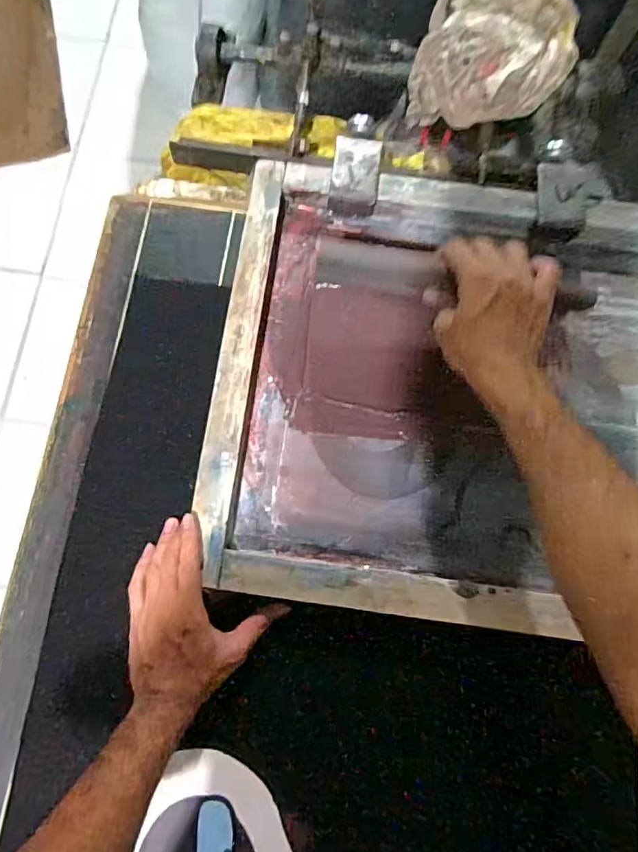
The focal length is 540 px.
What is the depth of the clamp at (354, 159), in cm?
62.1
